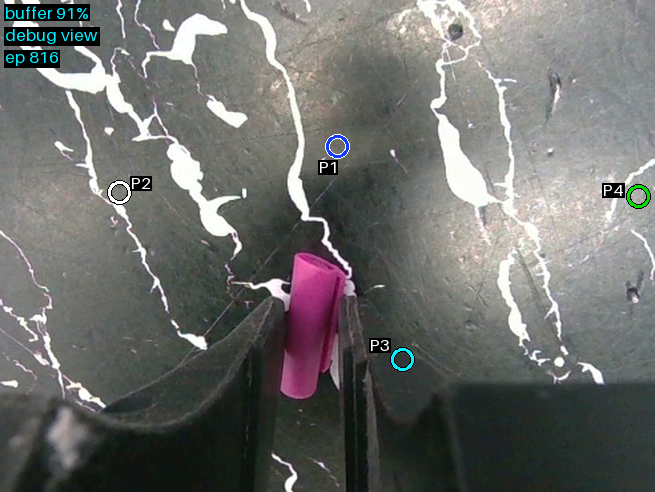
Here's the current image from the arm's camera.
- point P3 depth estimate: 95 mm
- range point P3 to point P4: 86 mm
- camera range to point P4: 136 mm
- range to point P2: 149 mm
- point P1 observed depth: 139 mm
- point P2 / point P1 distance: 63 mm
